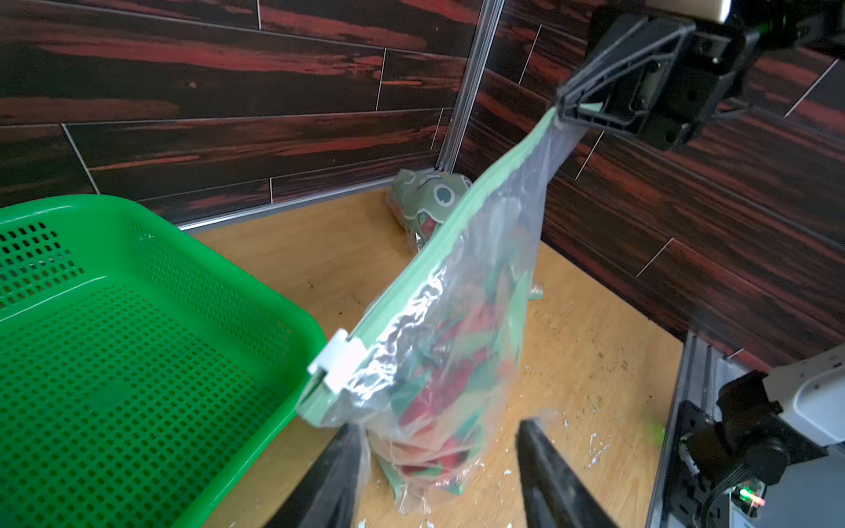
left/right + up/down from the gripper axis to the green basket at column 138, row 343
Left: 33.2 cm and down: 13.4 cm
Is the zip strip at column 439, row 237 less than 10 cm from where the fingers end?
Yes
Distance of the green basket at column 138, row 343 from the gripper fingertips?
40.9 cm
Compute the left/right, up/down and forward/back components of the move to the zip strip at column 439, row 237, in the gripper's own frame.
Right: 0.3 cm, up: 4.0 cm and forward: 5.9 cm
